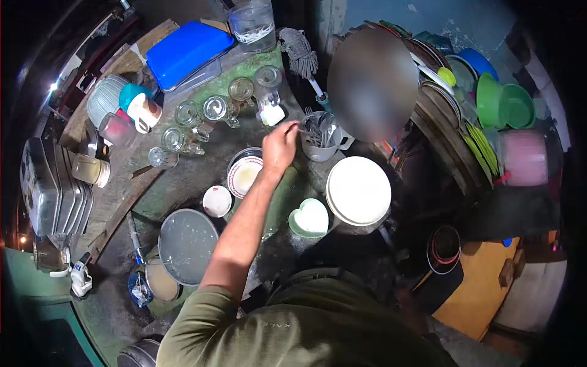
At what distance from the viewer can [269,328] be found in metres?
0.203

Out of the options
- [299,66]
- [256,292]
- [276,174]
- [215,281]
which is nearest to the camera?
[215,281]

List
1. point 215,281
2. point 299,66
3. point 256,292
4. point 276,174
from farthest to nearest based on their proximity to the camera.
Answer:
point 256,292 > point 299,66 > point 276,174 > point 215,281

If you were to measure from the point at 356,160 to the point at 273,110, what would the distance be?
0.333 meters

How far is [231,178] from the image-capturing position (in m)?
0.843

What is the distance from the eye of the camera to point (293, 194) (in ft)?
3.123

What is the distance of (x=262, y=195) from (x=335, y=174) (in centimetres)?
27.3

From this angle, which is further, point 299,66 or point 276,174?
point 299,66

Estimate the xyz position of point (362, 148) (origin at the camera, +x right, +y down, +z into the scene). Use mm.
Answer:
(572, -350, 1355)

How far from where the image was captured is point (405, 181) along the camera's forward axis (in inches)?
46.97

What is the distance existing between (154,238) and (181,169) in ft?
1.729

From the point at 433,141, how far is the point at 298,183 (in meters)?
0.681

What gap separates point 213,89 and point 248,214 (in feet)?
1.265

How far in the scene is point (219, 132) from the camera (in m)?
0.671

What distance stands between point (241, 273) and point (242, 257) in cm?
3.3

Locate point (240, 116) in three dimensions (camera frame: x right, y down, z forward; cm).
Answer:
(-19.4, -31.2, 70.0)

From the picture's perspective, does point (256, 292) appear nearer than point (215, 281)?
No

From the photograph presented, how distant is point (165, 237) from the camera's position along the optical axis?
792 millimetres

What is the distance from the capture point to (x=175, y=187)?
0.719 meters

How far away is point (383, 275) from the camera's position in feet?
4.598

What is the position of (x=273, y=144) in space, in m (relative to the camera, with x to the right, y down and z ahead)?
(-0.033, -0.109, 0.412)

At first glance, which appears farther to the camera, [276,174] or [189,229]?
[189,229]

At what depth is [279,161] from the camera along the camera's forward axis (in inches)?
16.37
